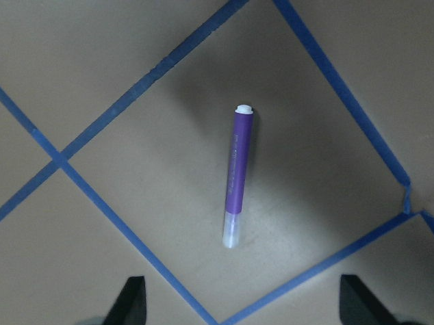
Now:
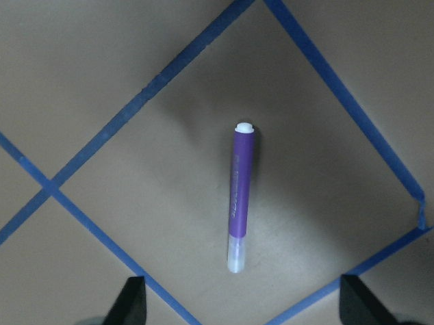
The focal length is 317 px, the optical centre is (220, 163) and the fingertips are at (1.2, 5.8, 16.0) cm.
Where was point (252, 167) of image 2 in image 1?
[250, 148]
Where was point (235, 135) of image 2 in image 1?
[235, 116]
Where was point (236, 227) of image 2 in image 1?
[232, 204]
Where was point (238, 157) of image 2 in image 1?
[237, 137]
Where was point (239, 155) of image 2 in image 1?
[238, 135]
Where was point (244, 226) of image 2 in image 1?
[240, 204]
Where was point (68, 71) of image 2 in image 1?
[82, 50]
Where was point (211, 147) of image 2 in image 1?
[211, 128]
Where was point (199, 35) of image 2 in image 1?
[206, 22]
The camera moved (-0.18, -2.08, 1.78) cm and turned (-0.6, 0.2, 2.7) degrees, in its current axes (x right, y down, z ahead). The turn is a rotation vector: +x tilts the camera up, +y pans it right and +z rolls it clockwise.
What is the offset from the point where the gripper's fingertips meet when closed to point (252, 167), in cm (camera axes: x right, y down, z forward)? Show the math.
Match in image 1: (250, 148)
Lens distortion: small
Without the rotation = (250, 148) rotated by (0.6, -0.2, -2.7) degrees = (248, 143)
Shift in y = 143 − 167 = -24 px
Pixels from centre = 143 − 163 = -20 px
Depth = (focal length × move down − pixels from centre × move ahead) / shift = (317 × (-2.08) − (-20) × 1.78) / (-24) = (-659.36 − (-35.6)) / (-24) = -623.76 / (-24) = 26.0 cm
Right of the camera = (x − centre x) × depth / focal length = (252 − 220) × 26.0 / 317 = 2.6 cm
Down from the camera = (y − centre y) × depth / focal length = (167 − 163) × 26.0 / 317 = 0.3 cm
Offset = (right, down, depth) − fingertips = (2.6, 0.3, 26.0) − (1.2, 5.8, 16.0) = (1.4, -5.5, 10.0) cm
Between the fingers? no
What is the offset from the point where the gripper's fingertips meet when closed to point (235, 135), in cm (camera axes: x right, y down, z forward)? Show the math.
Match in image 1: (235, 116)
Lens distortion: small
Without the rotation = (235, 116) rotated by (0.6, -0.2, -2.7) degrees = (232, 112)
Shift in y = 112 − 135 = -23 px
Pixels from centre = 112 − 163 = -51 px
Depth = (focal length × move down − pixels from centre × move ahead) / shift = (317 × (-2.08) − (-51) × 1.78) / (-23) = (-659.36 − (-90.78)) / (-23) = -568.58 / (-23) = 24.7 cm
Right of the camera = (x − centre x) × depth / focal length = (235 − 220) × 24.7 / 317 = 1.2 cm
Down from the camera = (y − centre y) × depth / focal length = (135 − 163) × 24.7 / 317 = -2.2 cm
Offset = (right, down, depth) − fingertips = (1.2, -2.2, 24.7) − (1.2, 5.8, 16.0) = (0.0, -8.0, 8.7) cm
Between the fingers? no
